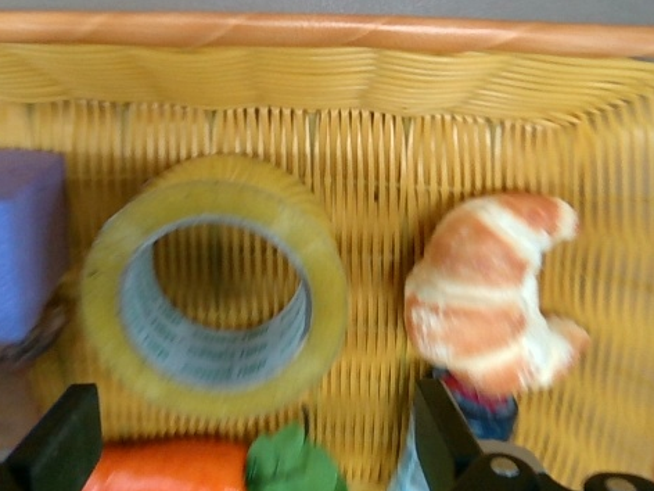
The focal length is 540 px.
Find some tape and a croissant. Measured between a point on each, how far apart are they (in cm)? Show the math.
Tape: pixel (190, 368), depth ≈ 24.5 cm
Croissant: pixel (474, 319), depth ≈ 22.9 cm
Difference in the image plane ≈ 12.7 cm
Depth difference = 24.5 - 22.9 = 1.6 cm
Distance = √(difference in the image plane² + depth difference²) = √(12.7² + 1.6²) = 12.8 cm
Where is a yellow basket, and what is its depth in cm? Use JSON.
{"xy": [403, 118], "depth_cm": 25.1}
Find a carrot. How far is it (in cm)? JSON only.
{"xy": [178, 479], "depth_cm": 27.4}
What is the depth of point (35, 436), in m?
0.12
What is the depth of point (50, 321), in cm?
25.3
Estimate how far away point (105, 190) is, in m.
0.26
